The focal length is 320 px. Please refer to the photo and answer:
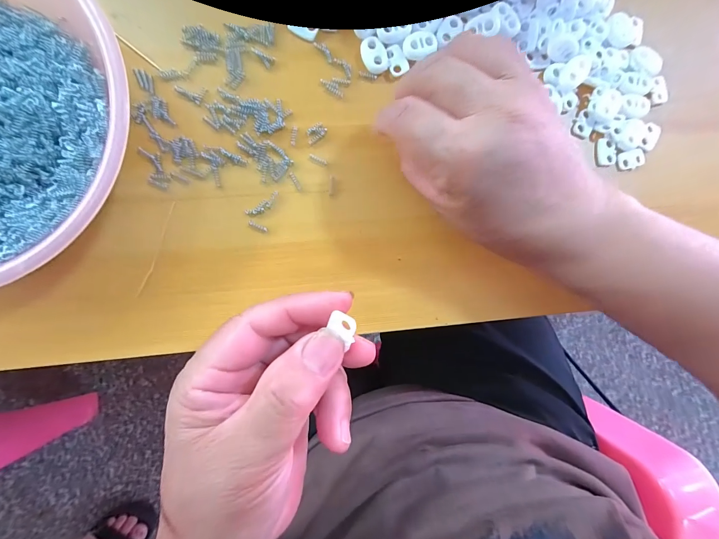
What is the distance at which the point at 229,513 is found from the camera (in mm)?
117

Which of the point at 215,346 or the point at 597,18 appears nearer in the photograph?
the point at 215,346

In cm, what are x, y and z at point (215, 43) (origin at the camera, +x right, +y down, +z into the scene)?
(-8.7, -13.7, 19.7)

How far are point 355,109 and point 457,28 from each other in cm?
8.4

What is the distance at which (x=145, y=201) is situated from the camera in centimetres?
19.2

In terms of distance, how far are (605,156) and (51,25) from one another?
1.125 feet

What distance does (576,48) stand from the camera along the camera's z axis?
0.211m

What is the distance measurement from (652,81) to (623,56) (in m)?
0.027

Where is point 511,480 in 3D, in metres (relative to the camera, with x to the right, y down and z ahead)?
(0.100, 0.139, 0.213)

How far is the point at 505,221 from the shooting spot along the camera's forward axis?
0.152 metres

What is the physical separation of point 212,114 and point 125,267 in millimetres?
105

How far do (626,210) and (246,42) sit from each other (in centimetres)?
22.9

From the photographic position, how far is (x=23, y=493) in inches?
27.31

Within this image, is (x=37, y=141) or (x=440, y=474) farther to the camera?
(x=440, y=474)

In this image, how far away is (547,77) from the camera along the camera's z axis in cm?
21.6

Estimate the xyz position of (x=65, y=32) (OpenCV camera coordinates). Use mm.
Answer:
(-159, -129, 176)

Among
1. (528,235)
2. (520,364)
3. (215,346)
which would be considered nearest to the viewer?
(215,346)

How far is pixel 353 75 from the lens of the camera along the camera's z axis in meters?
0.206

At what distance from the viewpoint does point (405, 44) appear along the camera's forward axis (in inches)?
7.93

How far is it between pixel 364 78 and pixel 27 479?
1.035 m

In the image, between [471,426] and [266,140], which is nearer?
[266,140]

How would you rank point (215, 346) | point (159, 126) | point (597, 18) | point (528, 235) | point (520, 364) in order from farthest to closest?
point (520, 364) → point (597, 18) → point (159, 126) → point (528, 235) → point (215, 346)

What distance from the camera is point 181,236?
0.193 m
